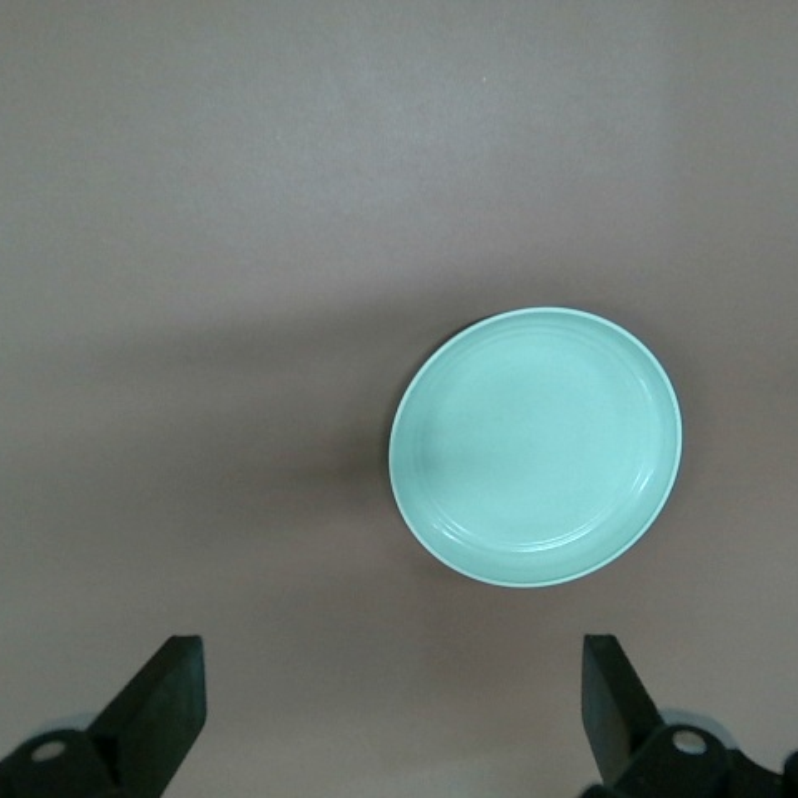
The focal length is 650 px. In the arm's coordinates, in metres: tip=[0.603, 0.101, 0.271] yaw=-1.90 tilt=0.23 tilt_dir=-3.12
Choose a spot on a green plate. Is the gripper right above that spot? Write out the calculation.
Green plate: at (536, 439)
Going straight down, the gripper lands at: (385, 374)
Offset right in the image ≈ 0.103 m
Offset up in the image ≈ -0.050 m
Image right, in the arm's axes = (cos(yaw), sin(yaw)) = (cos(-1.90), sin(-1.90)) = (-0.323, -0.946)
Image up, in the arm's axes = (-sin(yaw), cos(yaw)) = (0.946, -0.323)
Move = offset right × image right + offset up × image up = 0.103 × (-0.323, -0.946) + (-0.050) × (0.946, -0.323) = (-0.081, -0.081) m
Target = tip + move = (0.603, 0.101) + (-0.081, -0.081) = (0.522, 0.020) m
Length of the move = √((-0.081)² + (-0.081)²) = 0.115 m
Lined up (within 0.02 m)? 0.115 ≥ 0.02, so no
